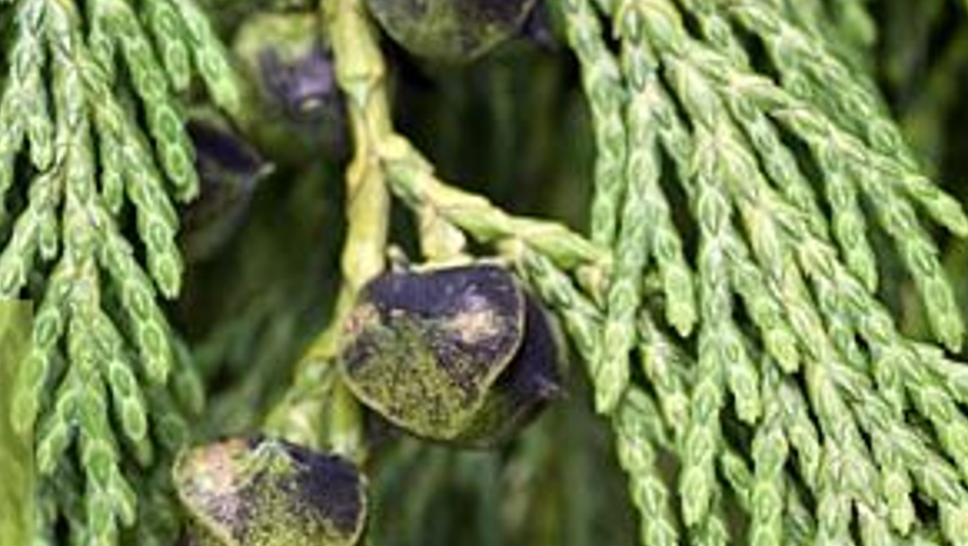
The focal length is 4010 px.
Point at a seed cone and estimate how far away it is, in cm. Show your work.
Position in the image: (450, 354)
Edges: (344, 331), (560, 374)
Span in the image = √((560 − 344)² + (374 − 331)²) = 220 px
True span ≈ 1.1 cm
Depth = focal length × true span ÷ span in the image = 4010 × 1.1 ÷ 220 = 20.1 cm
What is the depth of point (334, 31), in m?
0.220
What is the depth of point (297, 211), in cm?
24.5
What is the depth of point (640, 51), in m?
0.212
